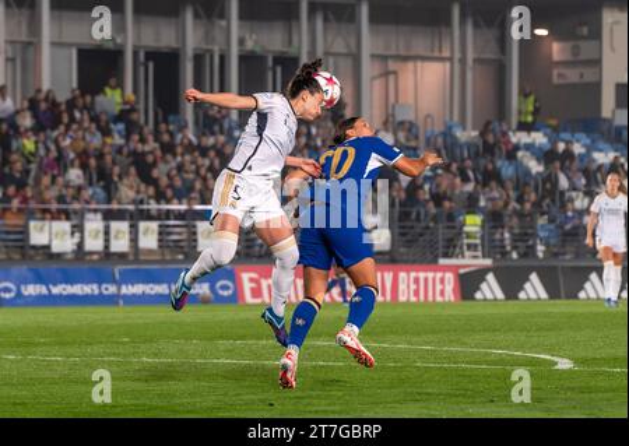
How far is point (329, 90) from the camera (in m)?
14.148
